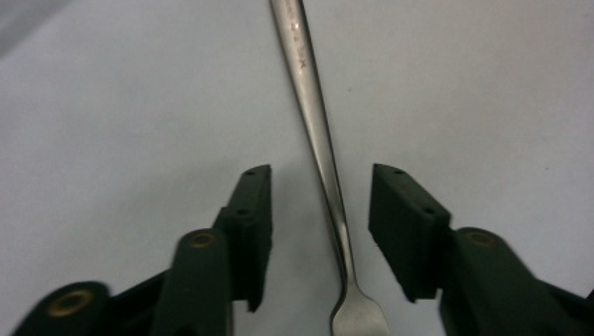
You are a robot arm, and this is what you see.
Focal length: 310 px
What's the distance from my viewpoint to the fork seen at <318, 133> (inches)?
4.9 in

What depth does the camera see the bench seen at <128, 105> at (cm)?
11.6 cm

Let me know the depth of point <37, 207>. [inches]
4.3 in

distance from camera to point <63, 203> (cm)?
11.1 cm

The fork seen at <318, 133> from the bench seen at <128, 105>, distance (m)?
0.075 m

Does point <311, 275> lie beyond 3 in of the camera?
Yes

